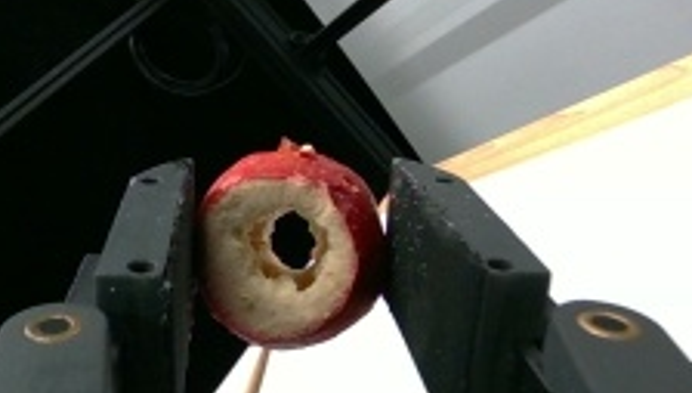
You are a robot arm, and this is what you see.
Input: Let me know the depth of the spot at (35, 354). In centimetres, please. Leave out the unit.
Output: 5.8
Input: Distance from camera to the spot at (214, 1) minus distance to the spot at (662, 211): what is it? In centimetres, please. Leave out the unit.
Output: 106.4
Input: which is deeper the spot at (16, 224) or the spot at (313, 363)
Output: spot at (16, 224)
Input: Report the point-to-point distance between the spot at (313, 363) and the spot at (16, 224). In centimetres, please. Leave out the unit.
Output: 89.2
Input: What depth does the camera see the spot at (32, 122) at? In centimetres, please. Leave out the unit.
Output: 118.5
